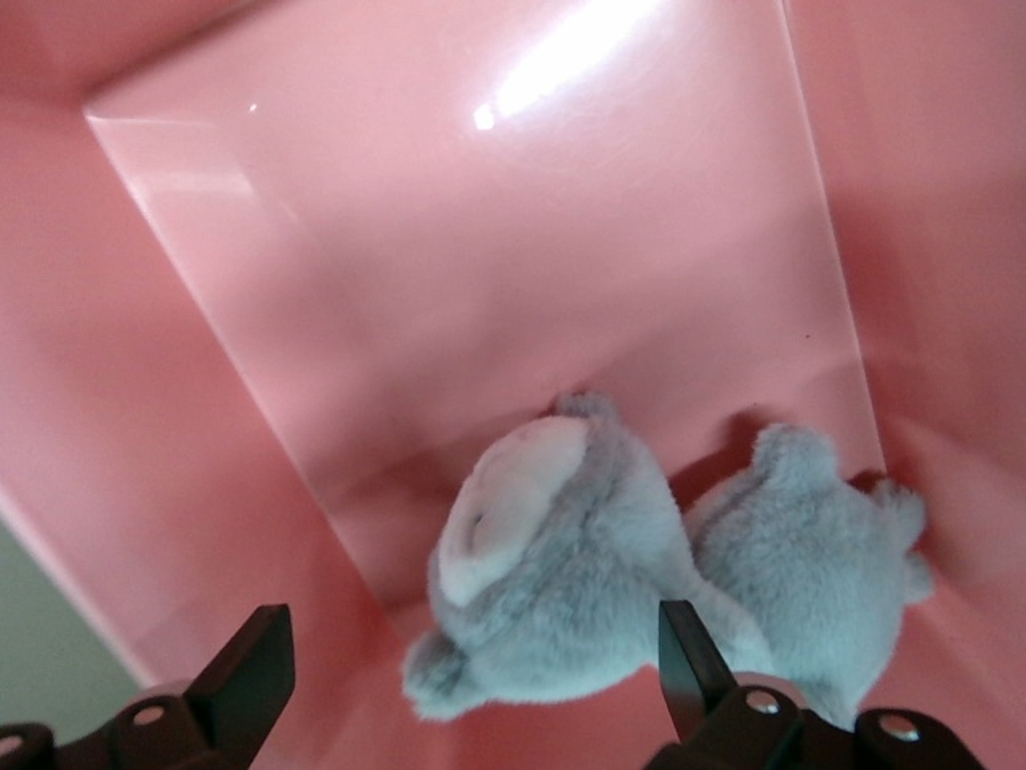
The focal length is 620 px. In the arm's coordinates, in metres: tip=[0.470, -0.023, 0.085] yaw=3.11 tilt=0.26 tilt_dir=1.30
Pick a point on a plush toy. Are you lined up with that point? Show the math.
Plush toy: at (810, 552)
Spot straight below the gripper: (478, 594)
Gap right in the image ≈ 0.101 m
Gap up in the image ≈ -0.004 m
Image right, in the arm's axes = (cos(yaw), sin(yaw)) = (cos(3.11), sin(3.11)) = (-1.000, 0.032)
Image up, in the arm's axes = (-sin(yaw), cos(yaw)) = (-0.032, -1.000)
Move = gap right * image right + gap up * image up = 0.101 * (-1.000, 0.032) + (-0.004) * (-0.032, -1.000) = (-0.101, 0.007) m
New position = tip + move = (0.470, -0.023) + (-0.101, 0.007) = (0.369, -0.016) m
Length of the move = sqrt((-0.101)^2 + 0.007^2) = 0.101 m
Lined up (within 0.02 m)? 0.101 >= 0.02, so no
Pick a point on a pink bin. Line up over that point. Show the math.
Pink bin: at (318, 239)
Spot straight below the gripper: (478, 594)
Gap right in the image ≈ -0.063 m
Gap up in the image ≈ 0.085 m
Image right, in the arm's axes = (cos(yaw), sin(yaw)) = (cos(3.11), sin(3.11)) = (-1.000, 0.032)
Image up, in the arm's axes = (-sin(yaw), cos(yaw)) = (-0.032, -1.000)
Move = gap right * image right + gap up * image up = -0.063 * (-1.000, 0.032) + 0.085 * (-0.032, -1.000) = (0.060, -0.087) m
New position = tip + move = (0.470, -0.023) + (0.060, -0.087) = (0.530, -0.110) m
Length of the move = sqrt(0.060^2 + (-0.087)^2) = 0.106 m
Lined up before moving (within 0.02 m)? 0.106 >= 0.02, so no
